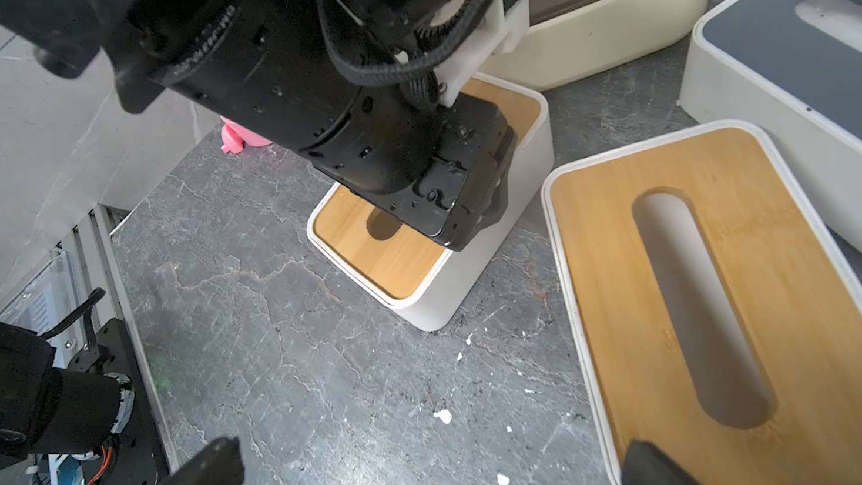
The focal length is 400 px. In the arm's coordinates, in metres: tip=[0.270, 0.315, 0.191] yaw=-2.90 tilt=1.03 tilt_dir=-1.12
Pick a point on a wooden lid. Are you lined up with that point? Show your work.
Wooden lid: pixel (835, 436)
Spot straight below the gripper: (537, 473)
Error right in the picture ≈ 0.130 m
Error up in the picture ≈ 0.012 m
Picture right, in the arm's axes = (cos(yaw), sin(yaw)) = (cos(-2.90), sin(-2.90)) = (-0.971, -0.239)
Picture up, in the arm's axes = (-sin(yaw), cos(yaw)) = (0.239, -0.971)
Move = error right × picture right + error up × picture up = 0.130 × (-0.971, -0.239) + 0.012 × (0.239, -0.971) = (-0.123, -0.043) m
Goal = tip + move = (0.270, 0.315) + (-0.123, -0.043) = (0.147, 0.272) m
Distance to move = √((-0.123)² + (-0.043)²) = 0.130 m
Lined up (within 0.02 m)? 0.130 ≥ 0.02, so no
